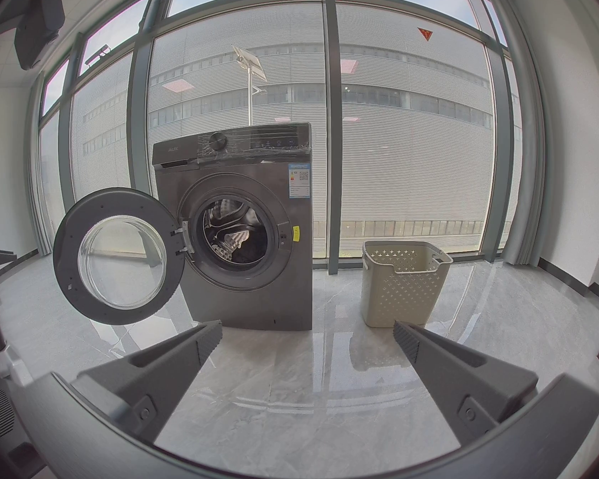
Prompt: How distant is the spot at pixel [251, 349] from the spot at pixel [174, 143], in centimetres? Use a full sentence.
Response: The segment joining the spot at pixel [174, 143] and the spot at pixel [251, 349] has a length of 85cm.

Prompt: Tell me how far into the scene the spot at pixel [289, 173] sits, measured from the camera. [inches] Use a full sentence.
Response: The spot at pixel [289, 173] appears at a camera distance of 22in.

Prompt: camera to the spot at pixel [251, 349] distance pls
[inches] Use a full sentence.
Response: From the viewpoint of this photo, the spot at pixel [251, 349] is 28in away.

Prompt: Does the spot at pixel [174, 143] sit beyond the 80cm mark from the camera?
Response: Nope.

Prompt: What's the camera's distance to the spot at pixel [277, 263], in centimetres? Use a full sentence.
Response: Along the camera's viewing axis, the spot at pixel [277, 263] is 67cm out.

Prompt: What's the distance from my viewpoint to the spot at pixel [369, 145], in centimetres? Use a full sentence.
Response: The spot at pixel [369, 145] appears at a camera distance of 103cm.

